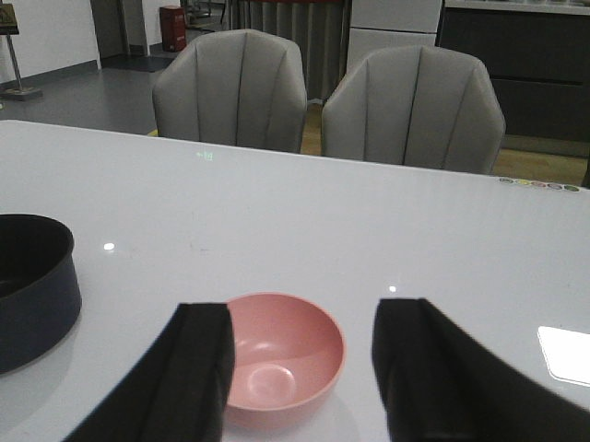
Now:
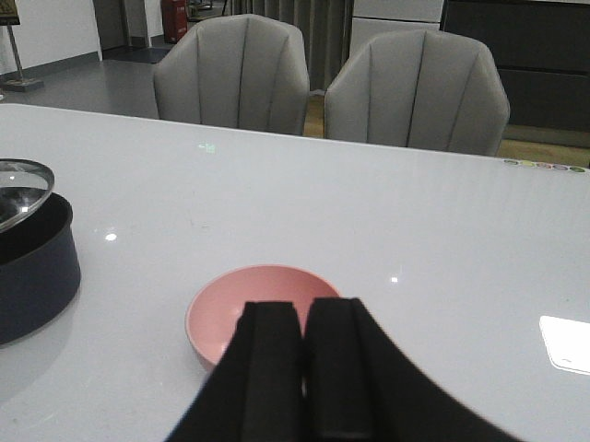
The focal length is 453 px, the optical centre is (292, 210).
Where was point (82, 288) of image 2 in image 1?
[82, 315]
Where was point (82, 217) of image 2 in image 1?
[83, 241]
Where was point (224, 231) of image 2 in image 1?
[223, 254]
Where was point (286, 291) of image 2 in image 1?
[287, 322]
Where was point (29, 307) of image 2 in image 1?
[31, 337]
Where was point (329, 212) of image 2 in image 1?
[327, 233]
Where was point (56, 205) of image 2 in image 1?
[57, 234]
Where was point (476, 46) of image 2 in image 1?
[471, 62]
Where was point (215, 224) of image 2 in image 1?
[214, 246]
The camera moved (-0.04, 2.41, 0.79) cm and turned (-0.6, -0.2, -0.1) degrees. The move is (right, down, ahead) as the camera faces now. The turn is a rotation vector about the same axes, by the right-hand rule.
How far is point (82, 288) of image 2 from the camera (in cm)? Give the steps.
In image 1: (82, 315)
Lens distortion: small
With the camera's turn undone = (82, 315) rotated by (0.6, 0.2, 0.1) degrees = (84, 309)
Shift in y = 309 - 288 = 21 px
Pixels from centre = 309 - 210 = 99 px
Depth = (focal length * move down - pixels from centre * move ahead) / shift = (453 * 2.41 - 99 * 0.79) / 21 = (1091.73 - 78.21) / 21 = 1013.52 / 21 = 48.3 cm
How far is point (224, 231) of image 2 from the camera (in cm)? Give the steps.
In image 1: (223, 254)
Lens distortion: small
With the camera's turn undone = (223, 254) rotated by (0.6, 0.2, 0.1) degrees = (225, 249)
Shift in y = 249 - 231 = 18 px
Pixels from centre = 249 - 210 = 39 px
Depth = (focal length * move down - pixels from centre * move ahead) / shift = (453 * 2.41 - 39 * 0.79) / 18 = (1091.73 - 30.81) / 18 = 1060.92 / 18 = 58.9 cm
